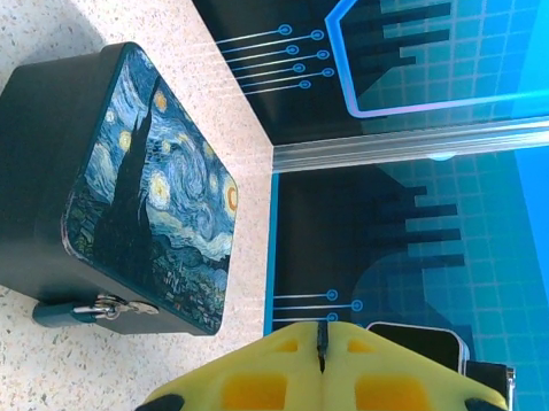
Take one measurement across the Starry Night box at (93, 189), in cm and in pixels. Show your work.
True size: about 15.7 cm
Opposite edges: (80, 320), (109, 46)
Apparent size = sqrt((109 - 80)^2 + (320 - 46)^2) = 276 px
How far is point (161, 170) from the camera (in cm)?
26.7
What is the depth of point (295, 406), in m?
0.061
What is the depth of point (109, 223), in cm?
21.6
